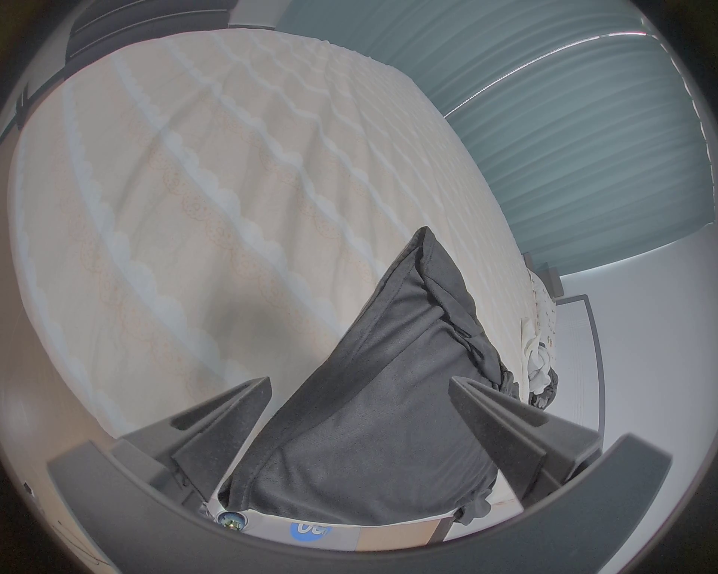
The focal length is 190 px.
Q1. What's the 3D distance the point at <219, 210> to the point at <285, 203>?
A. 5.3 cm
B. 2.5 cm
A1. A

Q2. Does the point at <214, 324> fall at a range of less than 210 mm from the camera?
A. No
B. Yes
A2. B

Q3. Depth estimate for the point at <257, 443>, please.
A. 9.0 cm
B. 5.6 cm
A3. A

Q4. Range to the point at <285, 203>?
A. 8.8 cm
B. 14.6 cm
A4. B

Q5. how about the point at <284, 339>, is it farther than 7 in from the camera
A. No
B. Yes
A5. A

